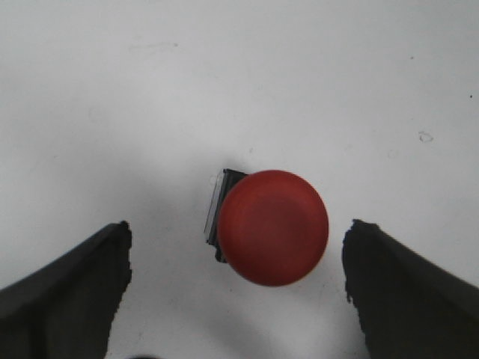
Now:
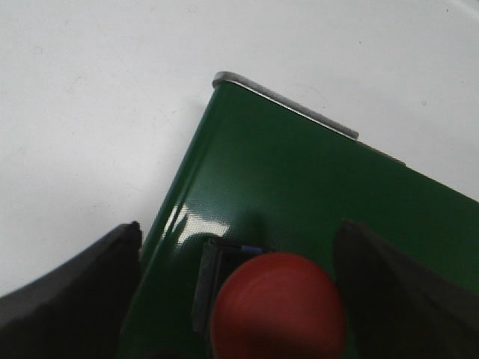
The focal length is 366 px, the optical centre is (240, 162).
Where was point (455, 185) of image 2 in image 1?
out of view
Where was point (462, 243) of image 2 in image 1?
out of view
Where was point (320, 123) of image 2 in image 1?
out of view
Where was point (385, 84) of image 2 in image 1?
out of view
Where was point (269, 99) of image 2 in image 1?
out of view
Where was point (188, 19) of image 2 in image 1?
[387, 166]
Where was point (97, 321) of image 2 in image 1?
on the gripper
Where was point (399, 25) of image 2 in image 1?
out of view
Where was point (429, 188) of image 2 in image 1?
out of view
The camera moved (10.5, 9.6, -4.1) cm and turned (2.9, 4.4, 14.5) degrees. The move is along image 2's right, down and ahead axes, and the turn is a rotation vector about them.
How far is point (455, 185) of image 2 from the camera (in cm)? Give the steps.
In image 1: out of view, so can't triangulate
Estimated depth ≈ 29.2 cm
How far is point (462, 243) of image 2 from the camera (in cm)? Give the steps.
In image 1: out of view, so can't triangulate
Estimated depth ≈ 20.3 cm
